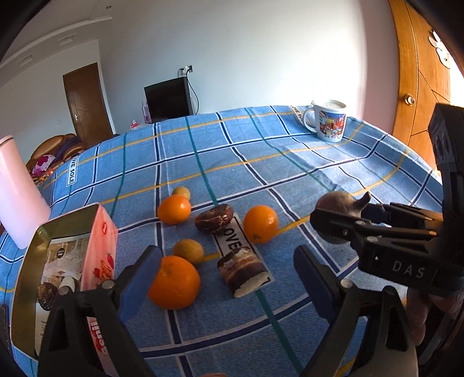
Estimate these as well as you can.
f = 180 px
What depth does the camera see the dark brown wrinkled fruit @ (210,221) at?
I'd say 0.173 m.
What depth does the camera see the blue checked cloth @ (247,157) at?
I'd say 0.320 m.
